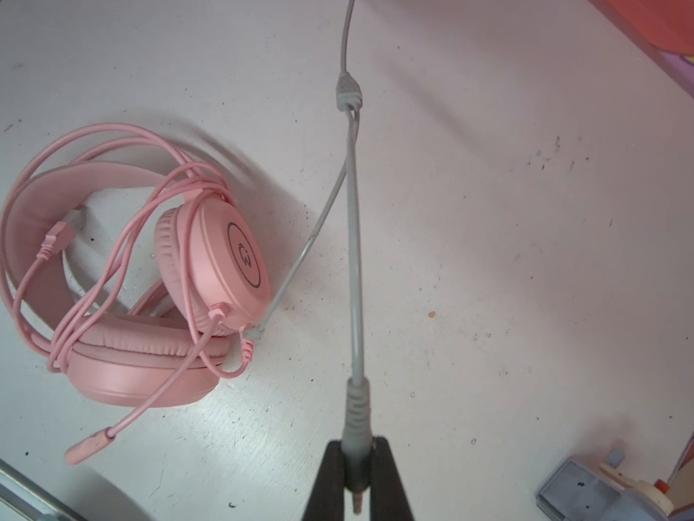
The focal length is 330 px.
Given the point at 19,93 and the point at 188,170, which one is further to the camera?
the point at 19,93

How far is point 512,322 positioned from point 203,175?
0.320 m

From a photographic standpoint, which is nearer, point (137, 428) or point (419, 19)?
point (137, 428)

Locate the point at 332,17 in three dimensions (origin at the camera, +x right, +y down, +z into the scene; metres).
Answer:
(-0.014, -0.233, 0.343)

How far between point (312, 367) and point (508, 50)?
1.242 ft

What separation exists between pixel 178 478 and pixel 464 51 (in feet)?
1.599

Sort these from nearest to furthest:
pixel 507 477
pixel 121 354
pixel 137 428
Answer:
pixel 121 354 → pixel 137 428 → pixel 507 477

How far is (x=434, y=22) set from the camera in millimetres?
353

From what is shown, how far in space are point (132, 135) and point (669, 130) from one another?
0.574 meters

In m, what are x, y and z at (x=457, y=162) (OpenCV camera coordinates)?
(0.116, -0.096, 0.343)

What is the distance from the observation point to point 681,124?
0.371 metres

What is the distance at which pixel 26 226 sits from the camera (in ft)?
0.872

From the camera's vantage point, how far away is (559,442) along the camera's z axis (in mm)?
329

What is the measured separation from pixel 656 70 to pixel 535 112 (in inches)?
6.46

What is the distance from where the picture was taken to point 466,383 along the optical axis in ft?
1.067

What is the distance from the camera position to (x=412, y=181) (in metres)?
0.337

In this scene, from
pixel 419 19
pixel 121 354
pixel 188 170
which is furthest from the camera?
pixel 419 19

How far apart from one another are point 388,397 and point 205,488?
184mm

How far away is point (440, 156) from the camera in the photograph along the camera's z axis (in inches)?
13.45

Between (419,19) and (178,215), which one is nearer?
(178,215)

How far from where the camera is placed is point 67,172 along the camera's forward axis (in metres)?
0.263

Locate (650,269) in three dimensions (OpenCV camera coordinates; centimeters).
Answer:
(34.0, 0.9, 35.3)

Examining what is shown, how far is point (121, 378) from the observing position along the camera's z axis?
0.207 meters
